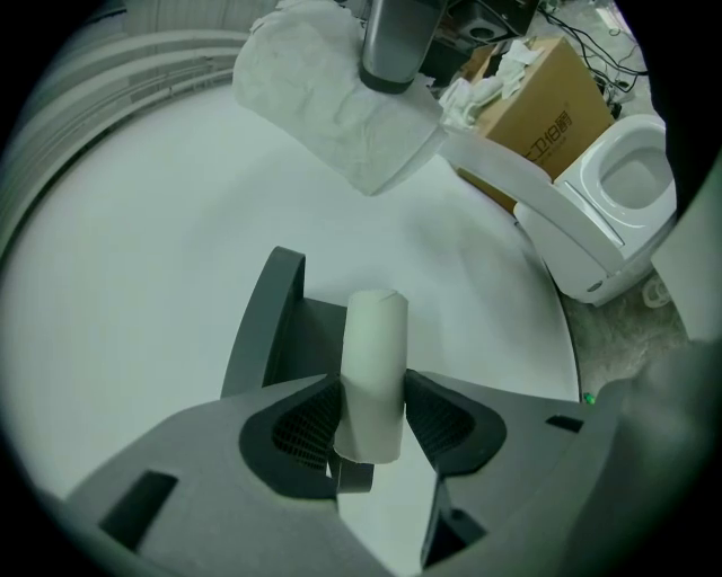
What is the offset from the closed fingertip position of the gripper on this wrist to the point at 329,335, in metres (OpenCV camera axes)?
(-0.047, 0.000, 0.077)

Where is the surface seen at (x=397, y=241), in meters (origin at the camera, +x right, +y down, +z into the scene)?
(0.063, -0.089, 0.314)

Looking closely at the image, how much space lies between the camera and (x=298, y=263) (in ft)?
0.36

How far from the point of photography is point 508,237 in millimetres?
544

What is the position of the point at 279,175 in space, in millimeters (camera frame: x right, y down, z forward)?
(-183, -243, 304)

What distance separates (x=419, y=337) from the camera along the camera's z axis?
24.1cm

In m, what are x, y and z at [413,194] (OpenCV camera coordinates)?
(0.132, -0.255, 0.419)

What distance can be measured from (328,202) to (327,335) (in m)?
0.25

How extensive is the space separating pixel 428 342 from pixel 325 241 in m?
0.22

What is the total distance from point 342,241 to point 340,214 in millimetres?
67

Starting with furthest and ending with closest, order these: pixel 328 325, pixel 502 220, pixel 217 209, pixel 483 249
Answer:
pixel 502 220 → pixel 483 249 → pixel 217 209 → pixel 328 325

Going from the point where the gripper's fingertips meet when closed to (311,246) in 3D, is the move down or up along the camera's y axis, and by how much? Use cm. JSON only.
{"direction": "up", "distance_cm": 11.8}

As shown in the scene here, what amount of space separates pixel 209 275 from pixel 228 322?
2.98 inches

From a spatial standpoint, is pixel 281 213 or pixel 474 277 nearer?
pixel 281 213

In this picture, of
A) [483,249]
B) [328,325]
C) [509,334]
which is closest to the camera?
[328,325]

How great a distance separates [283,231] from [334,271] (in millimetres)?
106

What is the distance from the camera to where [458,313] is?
28.6 centimetres

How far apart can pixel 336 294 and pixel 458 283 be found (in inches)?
9.68

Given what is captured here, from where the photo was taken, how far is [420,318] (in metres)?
0.26

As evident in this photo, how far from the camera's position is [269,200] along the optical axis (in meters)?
0.27

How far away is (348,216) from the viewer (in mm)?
304

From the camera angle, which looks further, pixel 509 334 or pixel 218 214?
pixel 509 334

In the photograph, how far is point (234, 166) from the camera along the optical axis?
0.918 feet

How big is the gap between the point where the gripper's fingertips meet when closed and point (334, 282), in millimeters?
151

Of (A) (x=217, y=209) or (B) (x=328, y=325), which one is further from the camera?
(A) (x=217, y=209)

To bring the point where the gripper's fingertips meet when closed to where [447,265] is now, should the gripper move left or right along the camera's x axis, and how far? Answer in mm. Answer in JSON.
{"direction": "right", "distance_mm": 163}

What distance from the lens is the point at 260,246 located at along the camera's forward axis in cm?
22.4
